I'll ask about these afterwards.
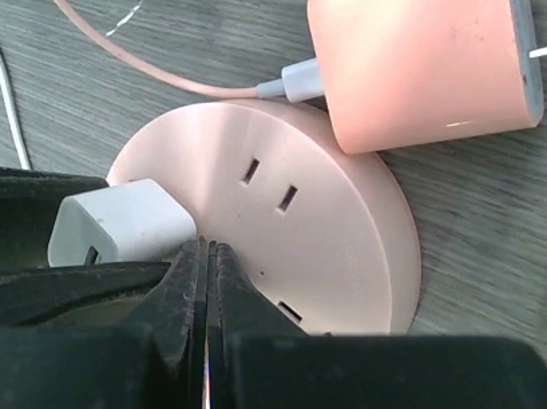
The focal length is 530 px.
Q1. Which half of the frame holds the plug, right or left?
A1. left

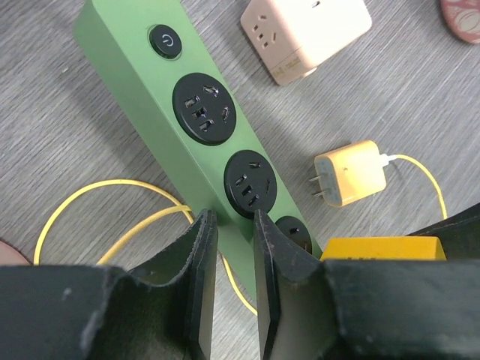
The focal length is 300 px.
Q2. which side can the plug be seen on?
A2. right

